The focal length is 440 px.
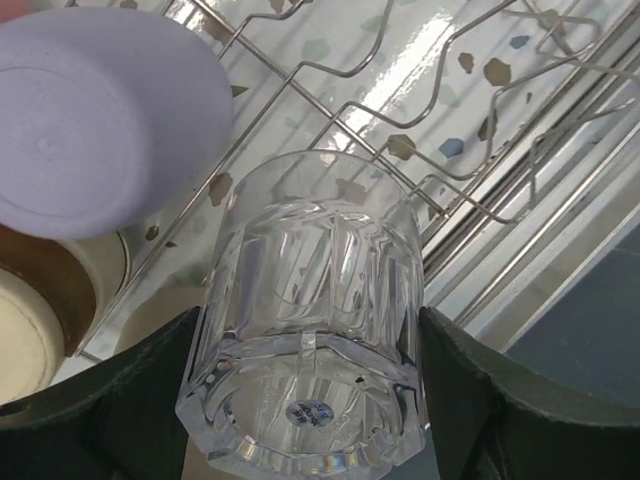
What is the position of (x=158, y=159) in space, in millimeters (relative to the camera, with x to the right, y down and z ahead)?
(-43, -22, 121)

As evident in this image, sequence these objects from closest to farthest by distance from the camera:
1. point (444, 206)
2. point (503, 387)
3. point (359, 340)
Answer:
point (503, 387), point (359, 340), point (444, 206)

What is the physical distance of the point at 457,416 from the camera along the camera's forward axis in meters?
0.10

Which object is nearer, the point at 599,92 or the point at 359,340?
the point at 359,340

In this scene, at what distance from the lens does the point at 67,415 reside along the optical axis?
0.229 feet

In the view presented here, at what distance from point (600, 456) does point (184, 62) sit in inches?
6.36

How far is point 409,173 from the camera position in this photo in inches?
10.54

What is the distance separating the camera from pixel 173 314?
0.22 metres

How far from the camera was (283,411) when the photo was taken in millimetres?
109

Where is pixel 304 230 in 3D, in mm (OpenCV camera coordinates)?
(-4, -3, 125)

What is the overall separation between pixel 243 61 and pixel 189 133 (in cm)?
11.1

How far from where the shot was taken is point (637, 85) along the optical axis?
10.37 inches

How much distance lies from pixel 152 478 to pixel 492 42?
0.856ft

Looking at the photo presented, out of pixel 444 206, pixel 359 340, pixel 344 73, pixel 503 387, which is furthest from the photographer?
pixel 444 206

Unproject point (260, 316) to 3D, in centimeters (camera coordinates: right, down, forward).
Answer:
(-1.4, 1.9, 10.8)

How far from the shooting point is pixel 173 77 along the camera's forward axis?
14.0 centimetres

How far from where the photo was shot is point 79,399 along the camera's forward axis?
78 millimetres

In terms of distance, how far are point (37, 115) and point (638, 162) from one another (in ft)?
1.09

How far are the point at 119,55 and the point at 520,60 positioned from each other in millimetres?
225

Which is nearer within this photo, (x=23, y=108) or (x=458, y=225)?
(x=23, y=108)

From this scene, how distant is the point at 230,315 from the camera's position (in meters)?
0.11

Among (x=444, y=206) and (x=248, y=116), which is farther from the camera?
(x=444, y=206)

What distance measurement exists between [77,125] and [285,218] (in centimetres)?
5.8
